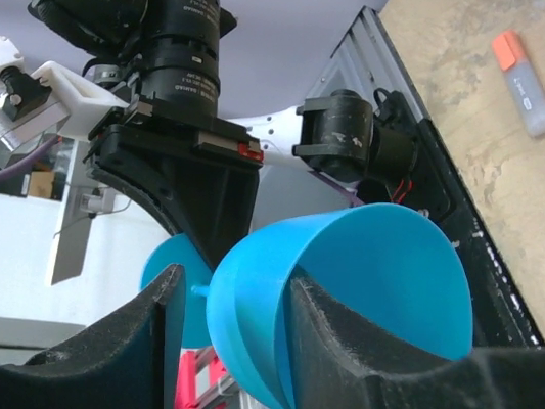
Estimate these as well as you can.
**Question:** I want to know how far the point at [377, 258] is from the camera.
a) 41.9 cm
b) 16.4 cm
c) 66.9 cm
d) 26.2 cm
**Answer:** b) 16.4 cm

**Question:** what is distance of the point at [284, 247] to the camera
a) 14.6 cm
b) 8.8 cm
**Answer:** a) 14.6 cm

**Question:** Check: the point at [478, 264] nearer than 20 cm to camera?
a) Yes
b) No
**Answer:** b) No

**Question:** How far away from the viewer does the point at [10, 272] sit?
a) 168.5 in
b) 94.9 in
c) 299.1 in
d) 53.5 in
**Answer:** b) 94.9 in

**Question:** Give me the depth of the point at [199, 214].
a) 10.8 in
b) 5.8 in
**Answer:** a) 10.8 in

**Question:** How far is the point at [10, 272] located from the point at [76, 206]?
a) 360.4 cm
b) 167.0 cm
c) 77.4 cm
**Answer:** b) 167.0 cm

